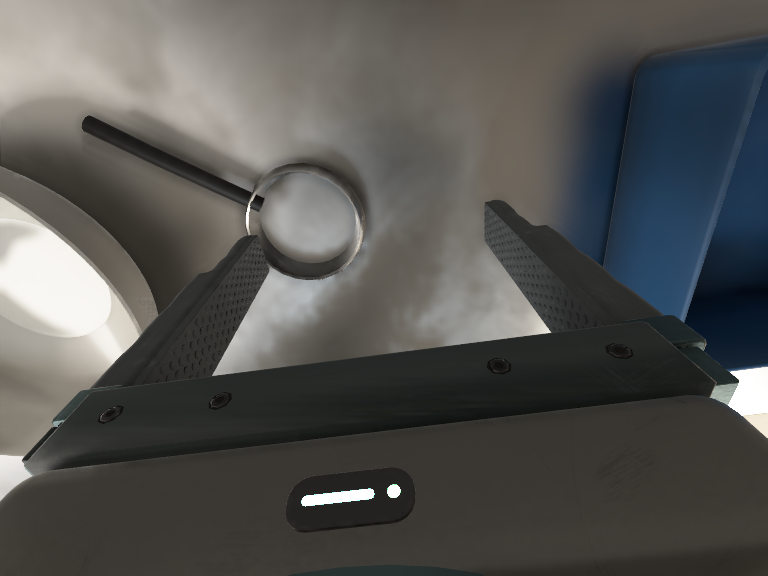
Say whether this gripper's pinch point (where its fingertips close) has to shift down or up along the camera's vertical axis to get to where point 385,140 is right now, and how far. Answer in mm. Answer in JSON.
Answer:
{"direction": "up", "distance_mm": 64}

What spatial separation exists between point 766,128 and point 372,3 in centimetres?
25.4

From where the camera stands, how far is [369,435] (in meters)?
0.062

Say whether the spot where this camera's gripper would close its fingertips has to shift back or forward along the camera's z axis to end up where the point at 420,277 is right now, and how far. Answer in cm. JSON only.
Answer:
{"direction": "forward", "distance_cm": 6.8}

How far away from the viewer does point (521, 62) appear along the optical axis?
0.205m

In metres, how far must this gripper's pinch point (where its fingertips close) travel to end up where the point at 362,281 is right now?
0.073

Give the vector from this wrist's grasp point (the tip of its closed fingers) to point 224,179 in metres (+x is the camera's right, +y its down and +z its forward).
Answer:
(-0.098, -0.042, 0.027)

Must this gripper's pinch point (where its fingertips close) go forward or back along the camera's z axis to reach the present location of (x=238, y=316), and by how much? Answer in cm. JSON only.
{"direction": "back", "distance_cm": 4.1}

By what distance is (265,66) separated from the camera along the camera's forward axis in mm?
203

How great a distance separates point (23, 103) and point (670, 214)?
37.7 centimetres

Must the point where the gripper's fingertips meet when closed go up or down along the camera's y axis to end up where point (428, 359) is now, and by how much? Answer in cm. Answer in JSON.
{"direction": "down", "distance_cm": 4.5}

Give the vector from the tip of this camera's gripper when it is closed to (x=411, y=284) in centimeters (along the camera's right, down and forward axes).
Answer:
(2.8, 2.6, 7.1)

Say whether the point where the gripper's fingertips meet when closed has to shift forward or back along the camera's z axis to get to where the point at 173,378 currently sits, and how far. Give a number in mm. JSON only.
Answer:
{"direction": "back", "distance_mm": 92}

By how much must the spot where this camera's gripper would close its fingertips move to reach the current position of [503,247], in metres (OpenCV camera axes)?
(0.065, 0.009, -0.032)

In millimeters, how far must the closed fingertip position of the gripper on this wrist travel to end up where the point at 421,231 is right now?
60

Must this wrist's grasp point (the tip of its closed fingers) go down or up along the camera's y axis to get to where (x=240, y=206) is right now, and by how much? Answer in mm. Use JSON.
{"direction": "up", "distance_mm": 26}

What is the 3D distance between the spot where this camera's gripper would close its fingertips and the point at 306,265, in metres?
0.076

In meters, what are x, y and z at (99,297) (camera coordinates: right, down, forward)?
(-0.214, 0.007, 0.267)

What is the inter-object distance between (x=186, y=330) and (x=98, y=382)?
1.11 inches

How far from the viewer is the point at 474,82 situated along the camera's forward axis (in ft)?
0.688
